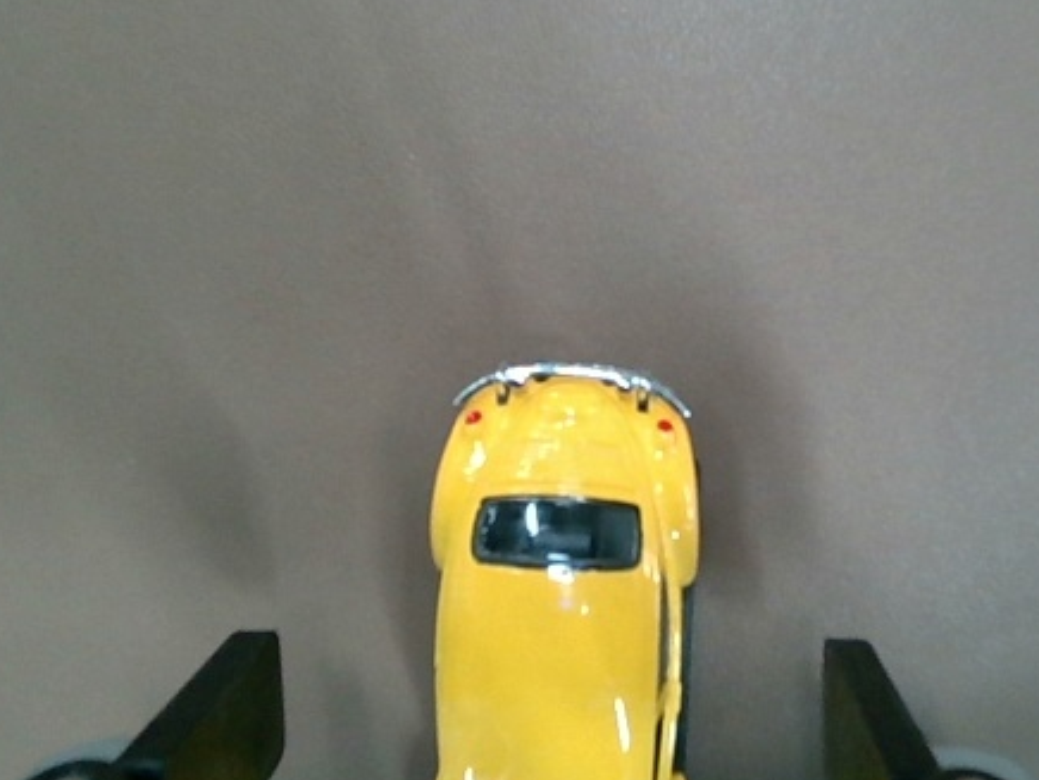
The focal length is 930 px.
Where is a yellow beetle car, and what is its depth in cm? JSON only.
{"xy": [563, 511], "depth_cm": 13.5}
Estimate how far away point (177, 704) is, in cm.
12.5
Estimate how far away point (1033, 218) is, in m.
0.17
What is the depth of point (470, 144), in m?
0.17
